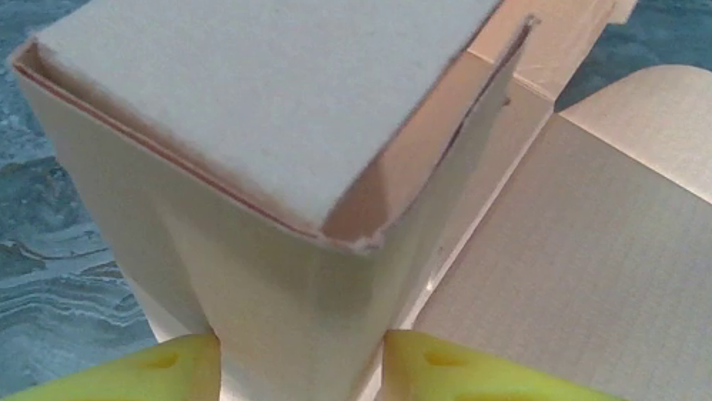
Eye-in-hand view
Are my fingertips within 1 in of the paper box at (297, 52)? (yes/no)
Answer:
no
